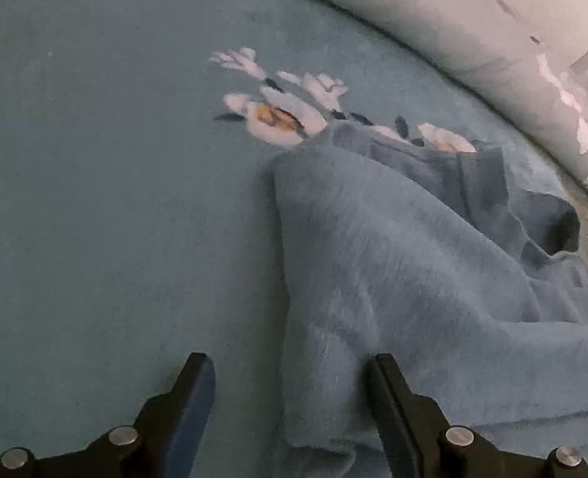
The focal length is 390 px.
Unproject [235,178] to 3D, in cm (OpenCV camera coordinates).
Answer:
(-2.5, -2.6, 16.4)

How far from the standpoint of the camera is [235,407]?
0.383 feet

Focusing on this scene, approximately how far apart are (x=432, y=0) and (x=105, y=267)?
0.355 m

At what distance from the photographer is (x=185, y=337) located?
0.122 meters

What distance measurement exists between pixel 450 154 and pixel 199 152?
14.8cm

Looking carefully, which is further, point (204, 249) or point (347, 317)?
point (204, 249)

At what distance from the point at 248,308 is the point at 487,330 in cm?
9.1

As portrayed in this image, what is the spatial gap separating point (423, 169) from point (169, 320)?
16.0cm

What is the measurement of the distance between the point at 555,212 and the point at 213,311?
0.254 m

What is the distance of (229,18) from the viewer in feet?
0.742

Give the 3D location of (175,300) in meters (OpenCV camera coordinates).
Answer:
(-0.041, 0.021, 0.126)

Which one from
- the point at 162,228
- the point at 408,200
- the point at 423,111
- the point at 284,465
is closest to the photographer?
the point at 284,465

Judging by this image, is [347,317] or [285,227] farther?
[285,227]

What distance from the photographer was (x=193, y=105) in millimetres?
174

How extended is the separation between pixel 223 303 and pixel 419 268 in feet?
0.235

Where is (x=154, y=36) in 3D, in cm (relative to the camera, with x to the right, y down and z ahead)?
(-7.9, -11.7, 18.7)

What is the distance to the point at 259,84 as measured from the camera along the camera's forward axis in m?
0.204

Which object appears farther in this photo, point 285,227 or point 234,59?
point 234,59

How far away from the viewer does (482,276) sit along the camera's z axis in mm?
158

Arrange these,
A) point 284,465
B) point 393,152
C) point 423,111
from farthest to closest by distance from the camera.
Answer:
1. point 423,111
2. point 393,152
3. point 284,465

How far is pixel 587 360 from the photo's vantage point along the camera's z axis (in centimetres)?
15.3

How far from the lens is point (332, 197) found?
0.143 m

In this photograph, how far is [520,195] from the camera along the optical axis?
245 millimetres
